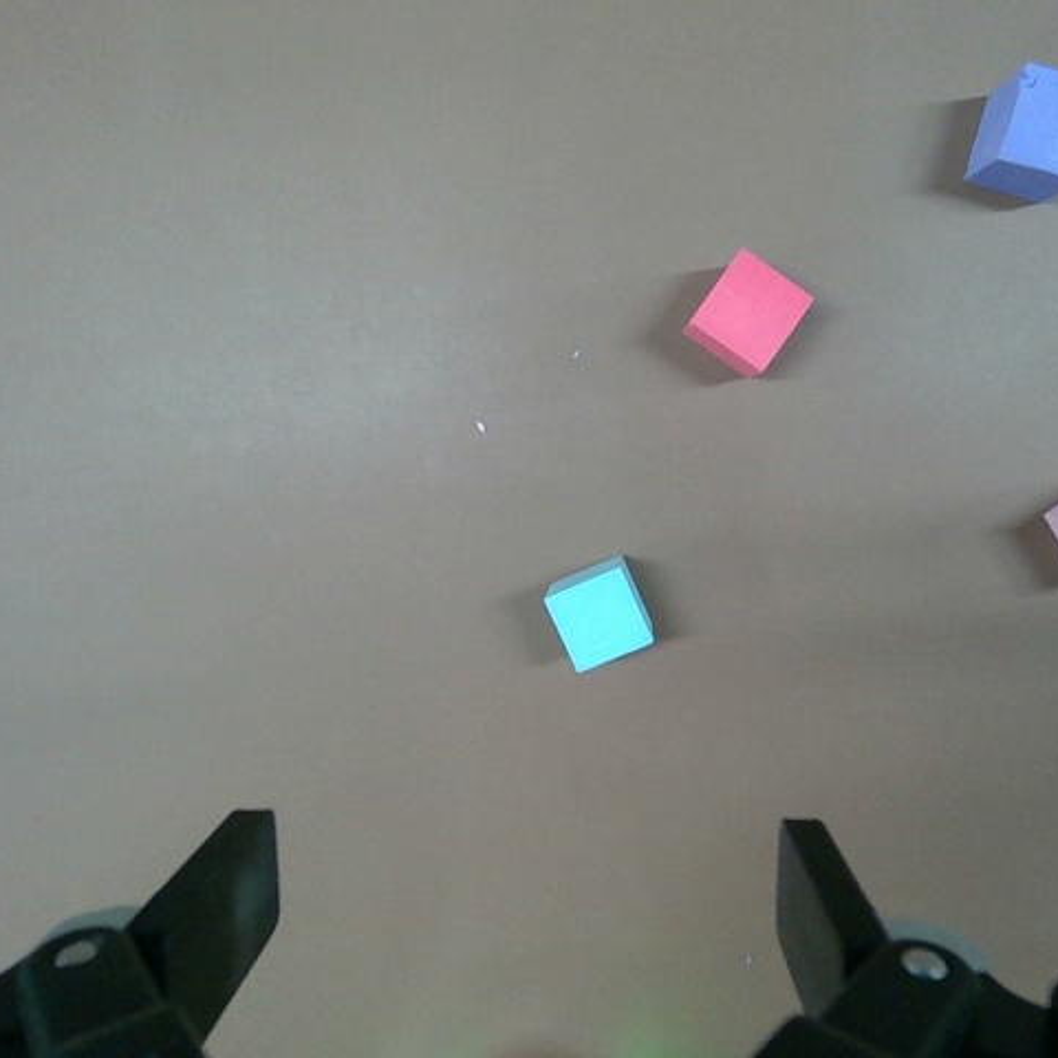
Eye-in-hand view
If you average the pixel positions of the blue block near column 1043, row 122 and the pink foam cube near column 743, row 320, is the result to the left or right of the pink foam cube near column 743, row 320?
Right.
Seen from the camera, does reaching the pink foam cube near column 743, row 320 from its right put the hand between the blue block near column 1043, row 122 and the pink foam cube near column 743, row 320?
Yes.
